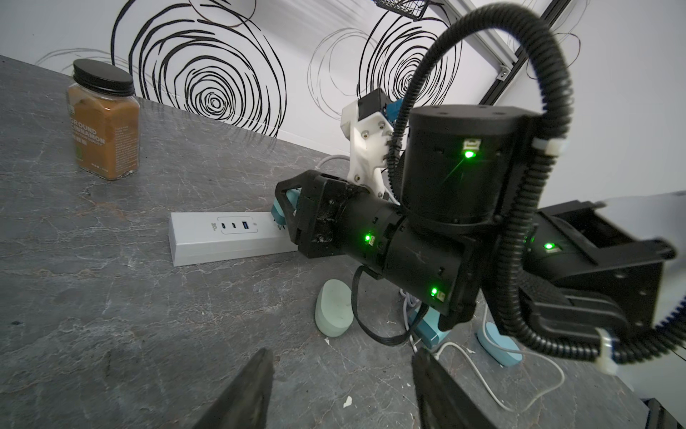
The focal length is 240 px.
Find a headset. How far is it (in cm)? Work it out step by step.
Position in the image: (334, 311)
Edges: (315, 310), (351, 306)
Span in pixels = sqrt((351 - 315)**2 + (310 - 306)**2) = 36 px
Physical span ~ 4.0 cm
Distance = focal length * physical span / span in pixels = 240 * 4.0 / 36 = 26.7 cm
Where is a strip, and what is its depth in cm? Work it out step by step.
Position in the image: (222, 238)
Edges: (229, 212), (235, 258)
Span in pixels = sqrt((235 - 229)**2 + (258 - 212)**2) = 46 px
Physical span ~ 5.1 cm
Distance = focal length * physical span / span in pixels = 240 * 5.1 / 46 = 26.6 cm
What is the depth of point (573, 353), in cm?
11.9
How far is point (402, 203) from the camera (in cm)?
15.5
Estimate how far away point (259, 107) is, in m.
0.56
